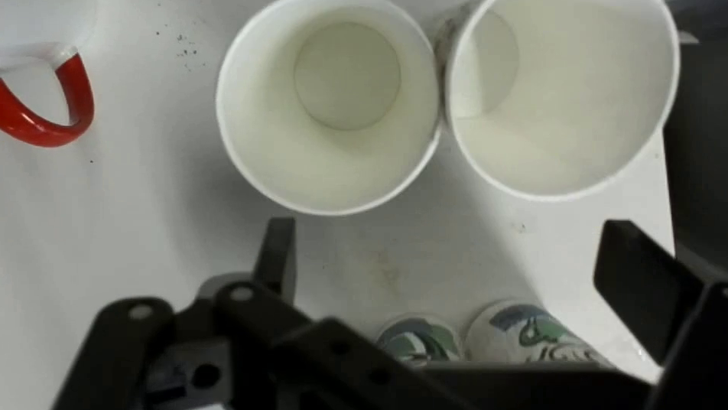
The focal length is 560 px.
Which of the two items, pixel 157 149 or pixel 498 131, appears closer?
pixel 498 131

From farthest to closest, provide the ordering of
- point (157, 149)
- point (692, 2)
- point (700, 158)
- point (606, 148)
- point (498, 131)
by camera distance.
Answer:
1. point (700, 158)
2. point (692, 2)
3. point (157, 149)
4. point (498, 131)
5. point (606, 148)

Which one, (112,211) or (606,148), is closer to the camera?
(606,148)

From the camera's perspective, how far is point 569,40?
0.26 metres

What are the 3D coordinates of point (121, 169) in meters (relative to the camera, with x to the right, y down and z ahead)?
(-0.153, -0.022, 0.346)

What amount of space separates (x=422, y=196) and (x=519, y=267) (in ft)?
0.25

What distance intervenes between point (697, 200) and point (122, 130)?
76.5 cm

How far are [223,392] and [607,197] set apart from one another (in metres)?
0.29

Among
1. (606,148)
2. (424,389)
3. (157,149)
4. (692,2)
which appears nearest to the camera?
(424,389)

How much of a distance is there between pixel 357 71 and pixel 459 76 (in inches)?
2.29

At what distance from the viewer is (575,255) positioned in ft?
1.15

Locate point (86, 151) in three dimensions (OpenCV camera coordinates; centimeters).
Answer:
(-17.4, -3.3, 34.3)

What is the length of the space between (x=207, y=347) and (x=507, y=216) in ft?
0.86

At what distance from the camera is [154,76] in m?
0.33

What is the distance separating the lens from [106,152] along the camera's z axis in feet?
1.13

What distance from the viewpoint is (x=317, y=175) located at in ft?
0.85

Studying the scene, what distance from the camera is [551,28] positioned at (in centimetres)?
27.2

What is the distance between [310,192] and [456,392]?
0.506 ft

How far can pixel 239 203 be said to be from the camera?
1.148 feet

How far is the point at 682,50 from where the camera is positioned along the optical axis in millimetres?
721

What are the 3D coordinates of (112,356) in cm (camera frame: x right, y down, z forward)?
(-4.3, 2.6, 9.4)

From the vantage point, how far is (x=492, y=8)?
12.07 inches

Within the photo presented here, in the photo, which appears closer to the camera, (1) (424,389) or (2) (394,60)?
(1) (424,389)
